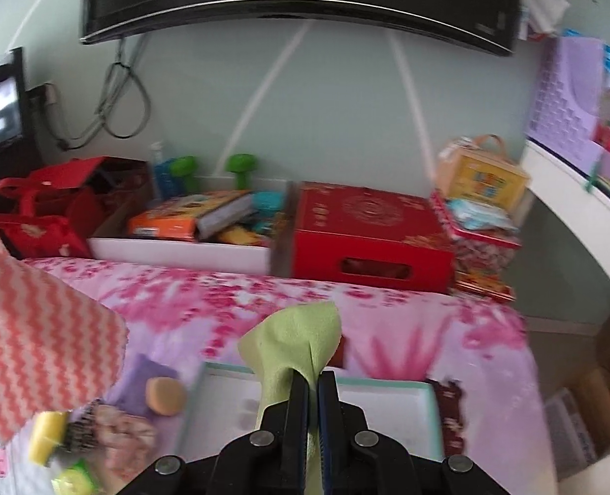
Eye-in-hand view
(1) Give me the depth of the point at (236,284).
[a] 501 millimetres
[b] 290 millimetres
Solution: [a]
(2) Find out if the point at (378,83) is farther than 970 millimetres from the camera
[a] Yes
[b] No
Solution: [b]
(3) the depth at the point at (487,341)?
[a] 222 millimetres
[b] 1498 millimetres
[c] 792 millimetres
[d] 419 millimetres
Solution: [d]
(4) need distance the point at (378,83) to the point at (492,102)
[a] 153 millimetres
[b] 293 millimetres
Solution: [b]
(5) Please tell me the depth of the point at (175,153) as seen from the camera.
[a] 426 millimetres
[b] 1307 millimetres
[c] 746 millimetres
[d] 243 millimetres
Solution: [c]
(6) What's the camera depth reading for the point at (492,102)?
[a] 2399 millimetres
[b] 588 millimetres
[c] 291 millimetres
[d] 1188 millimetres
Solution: [b]
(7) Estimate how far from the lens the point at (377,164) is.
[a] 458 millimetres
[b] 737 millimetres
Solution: [b]
